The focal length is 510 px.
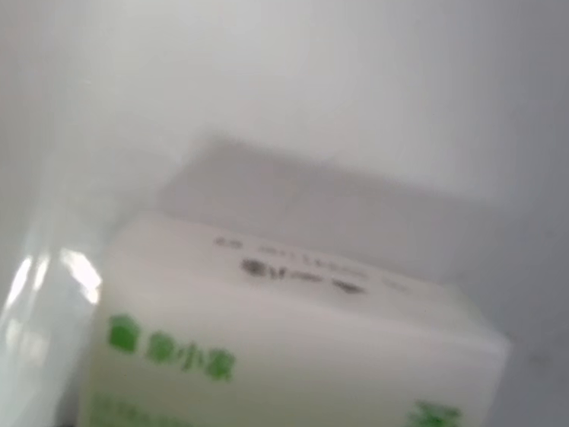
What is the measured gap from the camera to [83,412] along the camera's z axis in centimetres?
8.6

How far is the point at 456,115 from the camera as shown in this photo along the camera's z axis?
0.092 metres

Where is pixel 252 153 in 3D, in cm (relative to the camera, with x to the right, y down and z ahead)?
(-0.6, -1.0, 8.9)

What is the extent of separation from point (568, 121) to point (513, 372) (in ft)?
0.148

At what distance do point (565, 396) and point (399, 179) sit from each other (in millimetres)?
53

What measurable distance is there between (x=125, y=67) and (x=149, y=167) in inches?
0.65

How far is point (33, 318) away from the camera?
9.3cm

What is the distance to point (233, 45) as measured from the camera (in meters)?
0.083

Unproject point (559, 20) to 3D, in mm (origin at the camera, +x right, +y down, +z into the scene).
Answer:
(46, -31, 89)

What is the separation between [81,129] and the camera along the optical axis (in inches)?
3.30

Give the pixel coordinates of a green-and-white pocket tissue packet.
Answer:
[281, 421]

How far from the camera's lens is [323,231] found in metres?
0.094

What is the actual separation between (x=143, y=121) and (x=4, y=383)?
55 mm

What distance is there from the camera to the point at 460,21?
0.287ft

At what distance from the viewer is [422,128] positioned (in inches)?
3.60
